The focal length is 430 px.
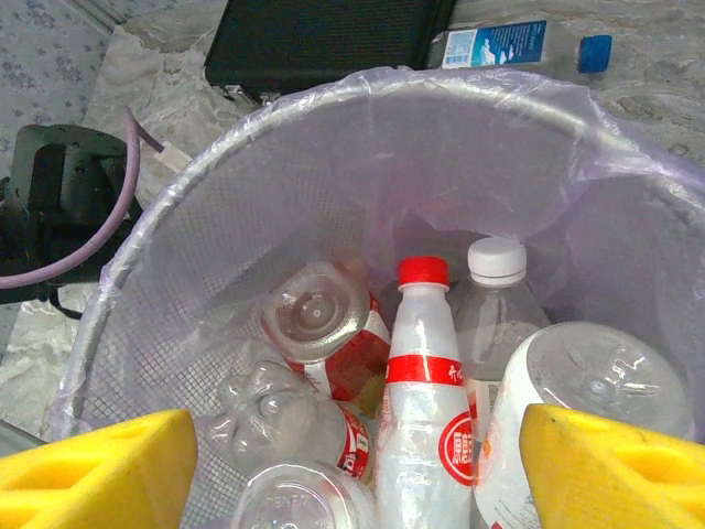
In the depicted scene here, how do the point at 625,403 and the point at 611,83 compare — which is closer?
the point at 625,403

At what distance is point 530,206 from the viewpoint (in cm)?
17.6

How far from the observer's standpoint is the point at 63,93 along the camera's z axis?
0.767 m

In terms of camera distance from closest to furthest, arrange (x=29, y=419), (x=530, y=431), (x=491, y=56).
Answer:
(x=530, y=431) → (x=491, y=56) → (x=29, y=419)

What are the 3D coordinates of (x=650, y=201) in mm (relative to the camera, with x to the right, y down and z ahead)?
(78, -17, 112)

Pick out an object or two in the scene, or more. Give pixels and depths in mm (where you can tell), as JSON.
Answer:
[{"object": "black box", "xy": [321, 45], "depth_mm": 475}, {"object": "red-capped bottle", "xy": [421, 365]}, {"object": "blue-capped bottle", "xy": [507, 45], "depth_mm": 390}, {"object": "white-capped bottle", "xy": [496, 266], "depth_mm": 215}, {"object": "bin", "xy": [463, 83], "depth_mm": 144}]

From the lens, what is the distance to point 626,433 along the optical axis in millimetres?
75

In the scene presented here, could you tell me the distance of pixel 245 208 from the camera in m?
0.217

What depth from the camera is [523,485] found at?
172mm

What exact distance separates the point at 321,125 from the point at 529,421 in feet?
0.440

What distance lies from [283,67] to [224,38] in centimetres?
12.2

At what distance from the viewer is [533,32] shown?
38.1 centimetres

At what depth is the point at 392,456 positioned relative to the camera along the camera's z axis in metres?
0.216

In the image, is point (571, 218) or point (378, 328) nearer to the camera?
point (571, 218)

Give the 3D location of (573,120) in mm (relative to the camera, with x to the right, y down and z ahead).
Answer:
(63, -42, 123)

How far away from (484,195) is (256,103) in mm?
460

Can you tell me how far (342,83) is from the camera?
16.5 centimetres

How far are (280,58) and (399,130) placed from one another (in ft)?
1.291
